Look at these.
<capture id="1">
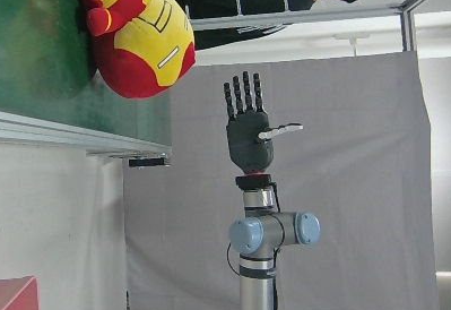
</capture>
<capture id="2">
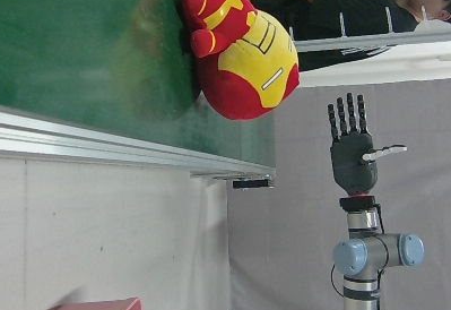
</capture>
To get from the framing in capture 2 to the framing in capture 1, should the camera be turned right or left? right
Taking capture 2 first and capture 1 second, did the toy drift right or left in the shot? left
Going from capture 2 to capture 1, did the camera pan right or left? right
